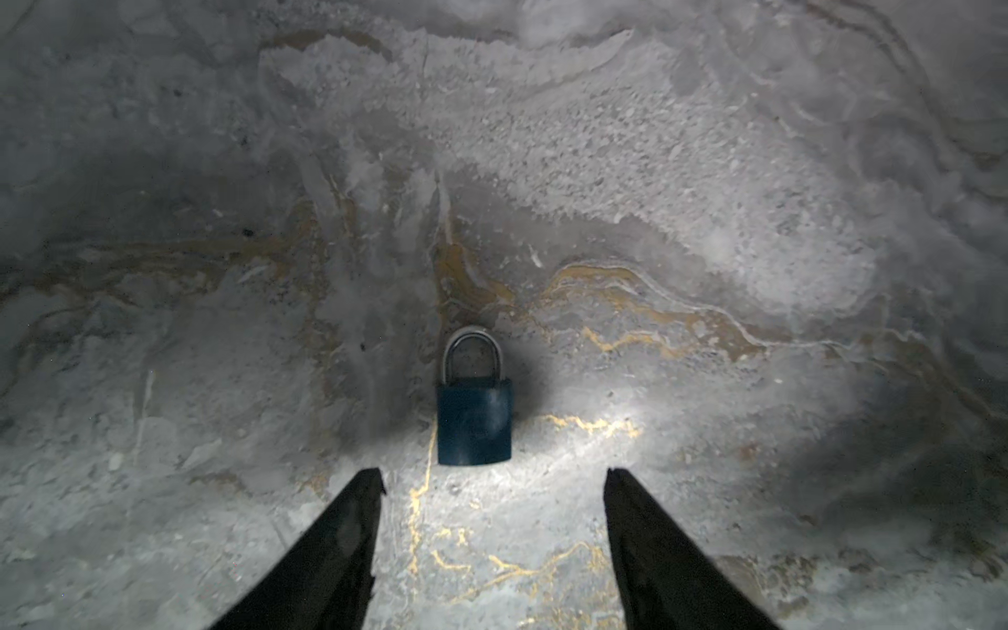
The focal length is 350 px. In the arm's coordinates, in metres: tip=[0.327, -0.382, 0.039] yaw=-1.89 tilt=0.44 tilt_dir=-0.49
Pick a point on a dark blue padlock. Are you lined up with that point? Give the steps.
Dark blue padlock: at (478, 399)
Where the gripper would land: (487, 462)
Offset right in the image ≈ -0.003 m
Offset up in the image ≈ 0.020 m
Image right, in the arm's axes = (cos(yaw), sin(yaw)) = (cos(-1.89), sin(-1.89)) = (-0.314, -0.949)
Image up, in the arm's axes = (-sin(yaw), cos(yaw)) = (0.949, -0.314)
Move = offset right * image right + offset up * image up = -0.003 * (-0.314, -0.949) + 0.020 * (0.949, -0.314) = (0.020, -0.003) m
Goal = tip + move = (0.327, -0.382) + (0.020, -0.003) = (0.347, -0.385) m
Distance to move = sqrt(0.020^2 + (-0.003)^2) = 0.02022 m
Lined up (within 0.02 m)? 0.02022 >= 0.02, so no
